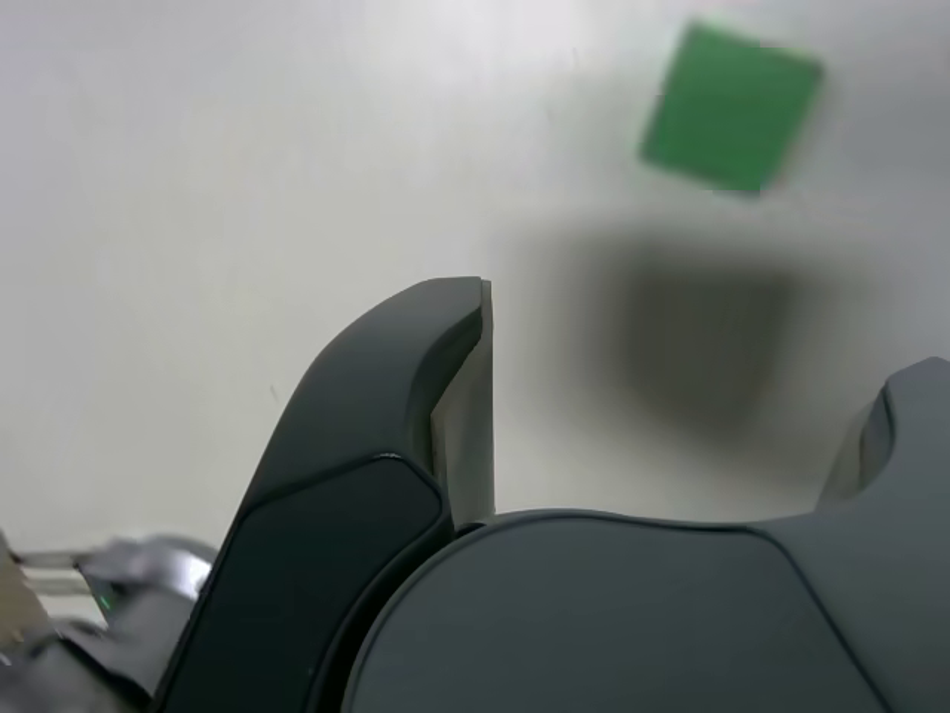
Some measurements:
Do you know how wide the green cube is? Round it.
2 in
